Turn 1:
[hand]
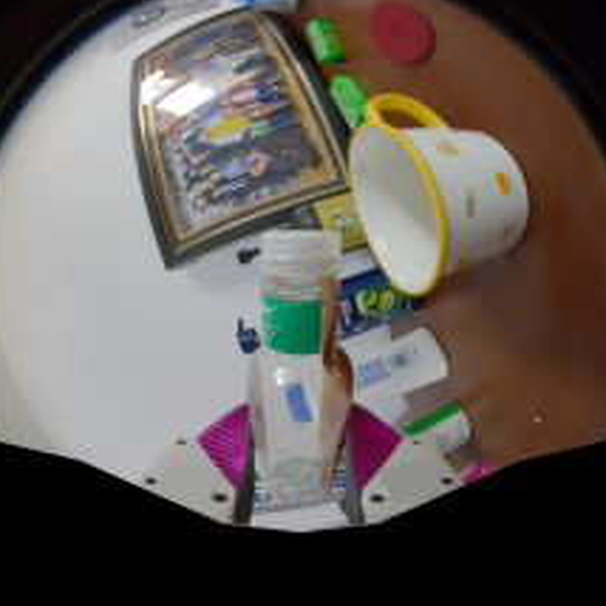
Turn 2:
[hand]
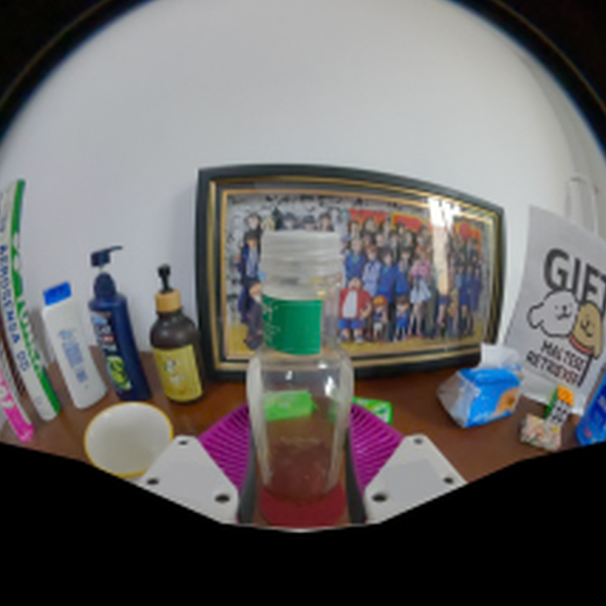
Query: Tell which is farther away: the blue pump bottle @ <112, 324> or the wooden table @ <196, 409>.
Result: The wooden table.
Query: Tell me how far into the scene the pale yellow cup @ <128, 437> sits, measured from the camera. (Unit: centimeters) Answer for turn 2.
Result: 17.2 cm.
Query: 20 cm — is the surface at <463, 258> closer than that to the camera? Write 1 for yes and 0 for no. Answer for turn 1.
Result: 1
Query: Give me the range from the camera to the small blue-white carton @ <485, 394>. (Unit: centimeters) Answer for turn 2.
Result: 26.5 cm.
